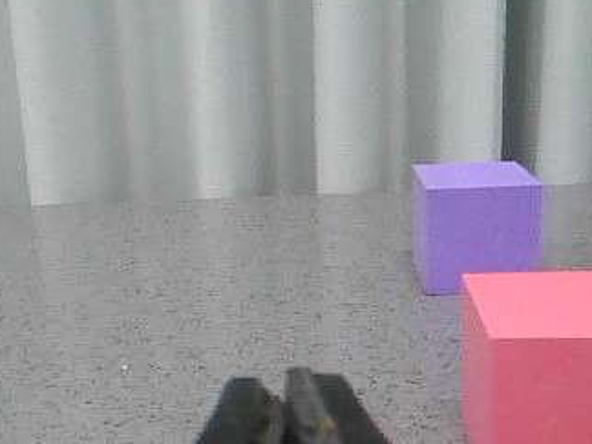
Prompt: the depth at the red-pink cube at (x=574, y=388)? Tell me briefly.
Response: Approximately 28.2 cm.

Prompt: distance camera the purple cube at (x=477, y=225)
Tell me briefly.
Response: Roughly 47.7 cm.

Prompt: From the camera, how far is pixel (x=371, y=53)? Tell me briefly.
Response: Looks like 69.8 cm.

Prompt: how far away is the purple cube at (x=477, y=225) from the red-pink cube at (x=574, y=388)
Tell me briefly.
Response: I'd say 20.1 cm.

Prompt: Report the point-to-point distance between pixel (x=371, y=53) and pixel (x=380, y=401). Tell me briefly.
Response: Straight line: 38.7 cm.

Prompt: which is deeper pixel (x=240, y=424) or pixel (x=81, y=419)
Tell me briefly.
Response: I think pixel (x=81, y=419).

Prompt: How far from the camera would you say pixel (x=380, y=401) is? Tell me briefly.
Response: Close to 37.0 cm.

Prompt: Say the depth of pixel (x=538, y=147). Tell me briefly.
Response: Approximately 72.9 cm.

